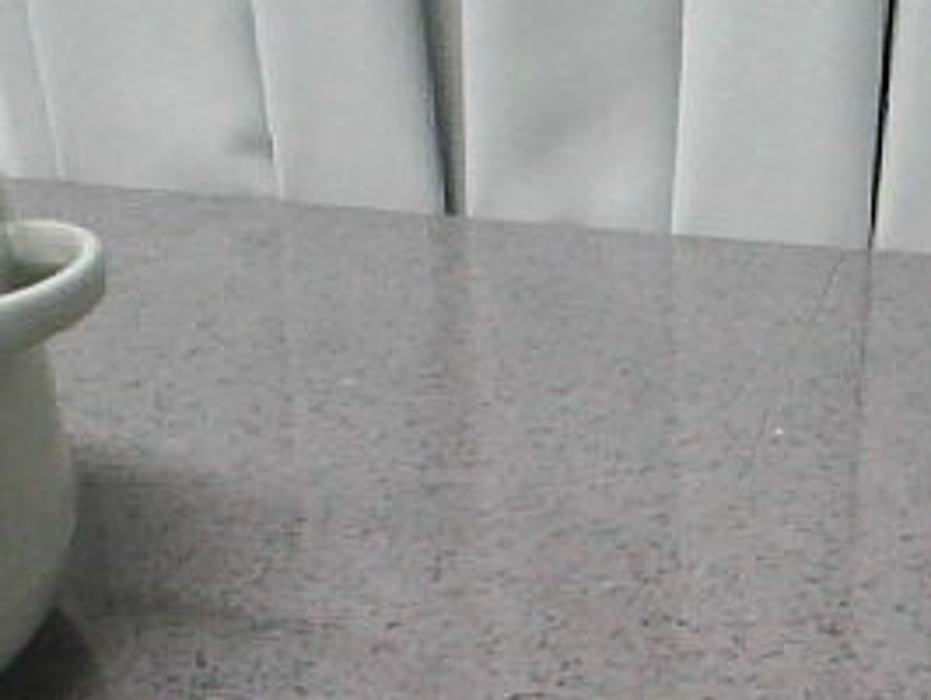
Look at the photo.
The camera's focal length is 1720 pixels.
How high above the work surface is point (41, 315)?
11.9 cm
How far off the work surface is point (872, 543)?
0.0 cm
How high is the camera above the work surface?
24.7 cm
